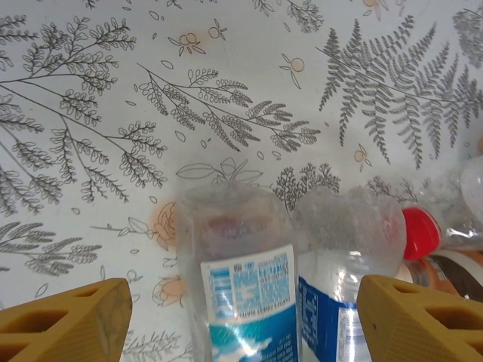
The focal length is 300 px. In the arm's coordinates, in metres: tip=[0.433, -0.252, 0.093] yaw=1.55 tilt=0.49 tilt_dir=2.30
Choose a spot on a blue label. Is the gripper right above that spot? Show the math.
Blue label: pixel (267, 339)
Going straight down, the gripper lands at: (220, 261)
Gap right in the image ≈ 0.019 m
Gap up in the image ≈ -0.037 m
Image right, in the arm's axes = (cos(yaw), sin(yaw)) = (cos(1.55), sin(1.55)) = (0.021, 1.000)
Image up, in the arm's axes = (-sin(yaw), cos(yaw)) = (-1.000, 0.021)
Move = gap right * image right + gap up * image up = 0.019 * (0.021, 1.000) + (-0.037) * (-1.000, 0.021) = (0.037, 0.018) m
Goal = tip + move = (0.433, -0.252) + (0.037, 0.018) = (0.470, -0.234) m
Distance to move = sqrt(0.037^2 + 0.018^2) = 0.041 m
Lined up (within 0.02 m)? 0.041 >= 0.02, so no
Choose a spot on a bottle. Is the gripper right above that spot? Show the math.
Bottle: pixel (355, 230)
Going straight down, the gripper lands at: (220, 261)
Gap right in the image ≈ 0.072 m
Gap up in the image ≈ 0.002 m
Image right, in the arm's axes = (cos(yaw), sin(yaw)) = (cos(1.55), sin(1.55)) = (0.021, 1.000)
Image up, in the arm's axes = (-sin(yaw), cos(yaw)) = (-1.000, 0.021)
Move = gap right * image right + gap up * image up = 0.072 * (0.021, 1.000) + 0.002 * (-1.000, 0.021) = (0.000, 0.072) m
Goal = tip + move = (0.433, -0.252) + (0.000, 0.072) = (0.433, -0.180) m
Distance to move = sqrt(0.000^2 + 0.072^2) = 0.072 m
Lined up (within 0.02 m)? 0.072 >= 0.02, so no
